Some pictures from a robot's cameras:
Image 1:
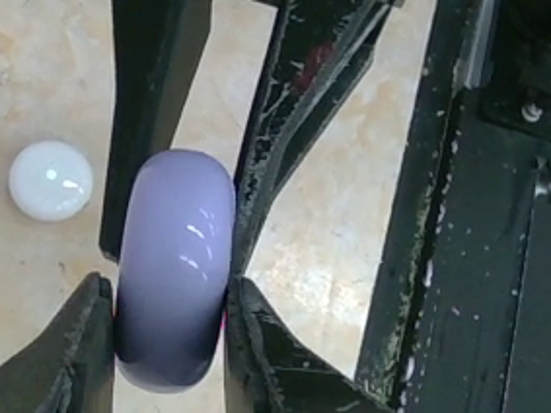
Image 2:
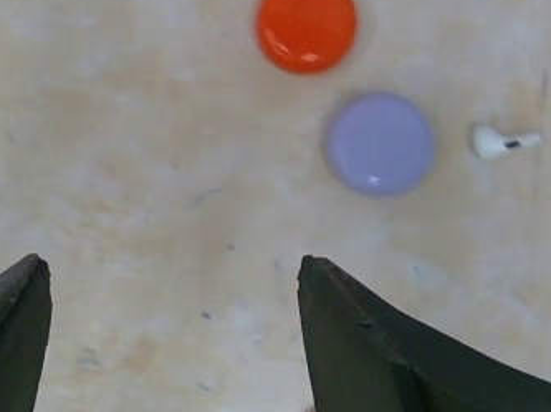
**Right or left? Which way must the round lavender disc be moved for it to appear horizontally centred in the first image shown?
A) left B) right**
B

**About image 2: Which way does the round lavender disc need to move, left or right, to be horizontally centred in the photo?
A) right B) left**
B

